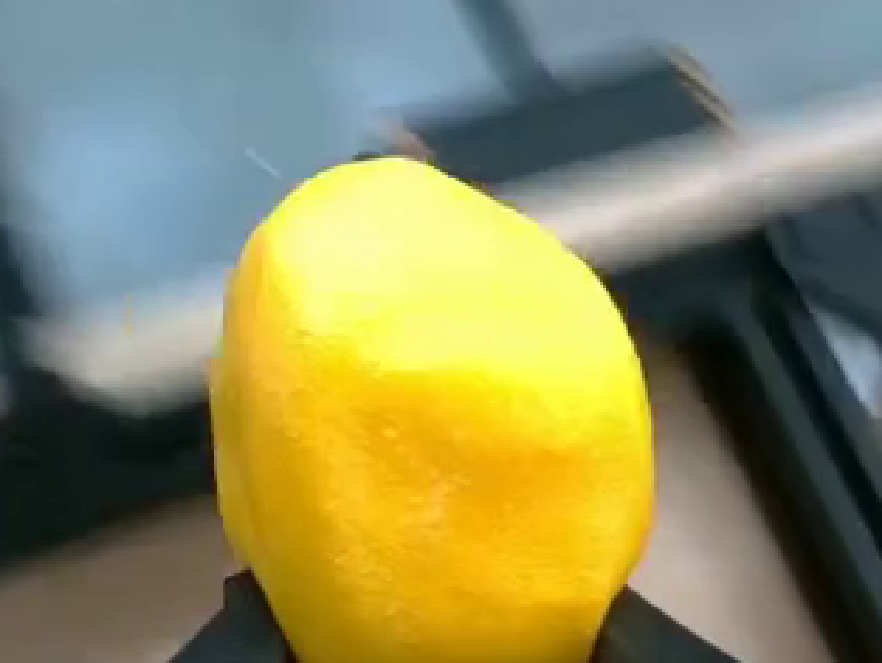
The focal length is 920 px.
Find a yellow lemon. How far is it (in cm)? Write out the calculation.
Position in the image: (429, 387)
Edges: (233, 548), (643, 388)
Apparent span = sqrt((643 - 233)^2 + (548 - 388)^2) = 440 px
True span ≈ 4.4 cm
Distance from the camera = focal length * true span / apparent span = 920 * 4.4 / 440 = 9.2 cm
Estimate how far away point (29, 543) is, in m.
0.168
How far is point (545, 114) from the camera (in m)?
0.219
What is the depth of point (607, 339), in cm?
9.3
